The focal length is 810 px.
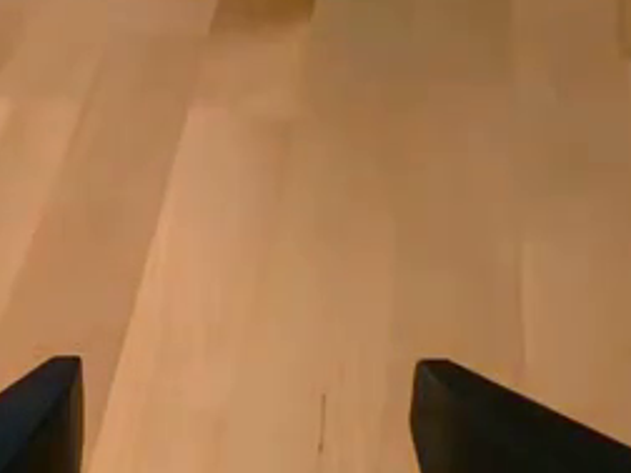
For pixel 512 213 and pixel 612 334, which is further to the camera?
pixel 512 213

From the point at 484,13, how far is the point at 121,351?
24.1 cm

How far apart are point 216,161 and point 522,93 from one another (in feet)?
0.448

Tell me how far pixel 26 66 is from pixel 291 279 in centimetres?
17.0

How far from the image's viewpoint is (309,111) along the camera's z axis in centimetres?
36.2

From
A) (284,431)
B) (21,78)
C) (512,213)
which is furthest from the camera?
(21,78)

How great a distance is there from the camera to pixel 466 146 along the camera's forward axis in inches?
14.01

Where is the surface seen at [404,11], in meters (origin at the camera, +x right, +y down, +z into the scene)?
(0.040, -0.108, 0.406)

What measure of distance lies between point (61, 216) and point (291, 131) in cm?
10.5

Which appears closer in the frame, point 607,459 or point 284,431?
point 607,459

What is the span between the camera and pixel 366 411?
280 mm

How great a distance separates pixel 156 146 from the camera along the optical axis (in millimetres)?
344

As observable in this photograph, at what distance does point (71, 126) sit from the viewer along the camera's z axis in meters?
0.348

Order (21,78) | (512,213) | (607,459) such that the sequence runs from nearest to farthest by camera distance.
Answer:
(607,459), (512,213), (21,78)

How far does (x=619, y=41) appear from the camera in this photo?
40.1 cm

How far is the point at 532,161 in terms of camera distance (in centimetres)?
35.3

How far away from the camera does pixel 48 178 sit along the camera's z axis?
0.329 metres

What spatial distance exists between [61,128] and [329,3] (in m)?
0.147

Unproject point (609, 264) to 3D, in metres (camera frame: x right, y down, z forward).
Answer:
(0.105, 0.011, 0.325)

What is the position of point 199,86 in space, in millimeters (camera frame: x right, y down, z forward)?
(-54, -68, 368)

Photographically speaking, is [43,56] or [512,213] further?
[43,56]

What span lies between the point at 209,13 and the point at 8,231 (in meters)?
0.155

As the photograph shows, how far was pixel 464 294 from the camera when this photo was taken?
12.27 inches
